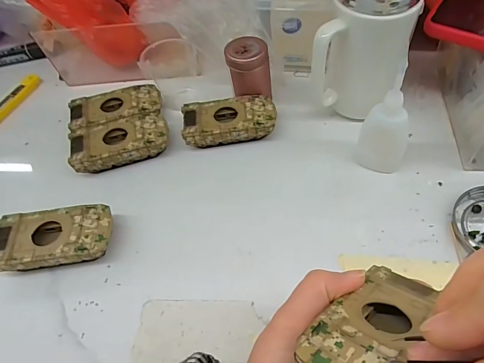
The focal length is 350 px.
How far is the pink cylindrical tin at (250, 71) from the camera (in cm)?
38.0
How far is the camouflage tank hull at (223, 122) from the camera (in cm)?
37.3
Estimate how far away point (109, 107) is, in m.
0.38
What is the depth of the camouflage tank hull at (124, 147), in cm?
36.6
